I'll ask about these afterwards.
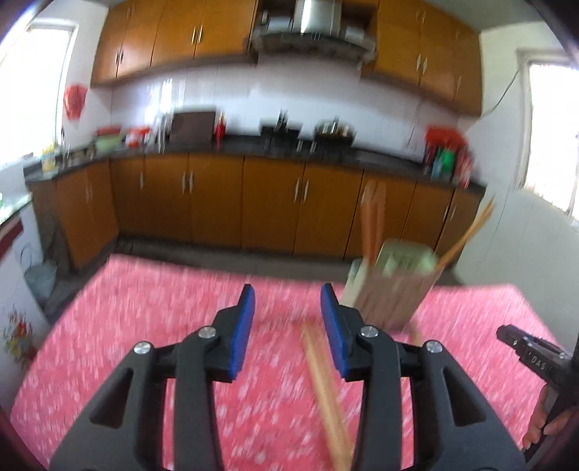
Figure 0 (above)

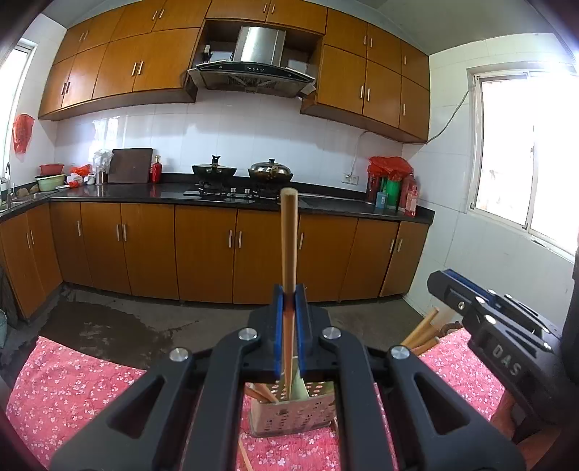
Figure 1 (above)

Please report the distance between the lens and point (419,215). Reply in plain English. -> I'd estimate 1.69 m.
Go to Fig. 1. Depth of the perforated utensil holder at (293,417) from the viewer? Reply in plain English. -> That's 0.22 m.
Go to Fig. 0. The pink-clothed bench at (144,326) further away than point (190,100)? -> No
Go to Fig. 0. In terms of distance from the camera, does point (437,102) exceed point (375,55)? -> Yes
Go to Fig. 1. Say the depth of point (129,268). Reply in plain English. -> Roughly 1.21 m.
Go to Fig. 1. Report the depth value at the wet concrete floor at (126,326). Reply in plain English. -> It's 1.05 m away.
